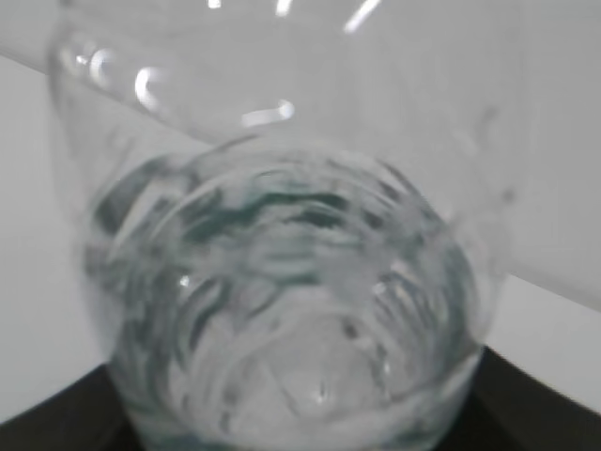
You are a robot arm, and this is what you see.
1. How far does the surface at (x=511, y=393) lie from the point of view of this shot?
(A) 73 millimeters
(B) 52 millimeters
(A) 73 millimeters
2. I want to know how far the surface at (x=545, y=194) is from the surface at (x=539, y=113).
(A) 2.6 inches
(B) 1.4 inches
(A) 2.6 inches
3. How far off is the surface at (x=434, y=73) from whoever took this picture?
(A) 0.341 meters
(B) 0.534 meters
(A) 0.341 meters
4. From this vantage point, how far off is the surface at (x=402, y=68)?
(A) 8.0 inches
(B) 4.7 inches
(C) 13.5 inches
(C) 13.5 inches
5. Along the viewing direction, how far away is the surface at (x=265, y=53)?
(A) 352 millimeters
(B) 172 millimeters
(A) 352 millimeters
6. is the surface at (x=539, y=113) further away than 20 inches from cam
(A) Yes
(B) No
(B) No
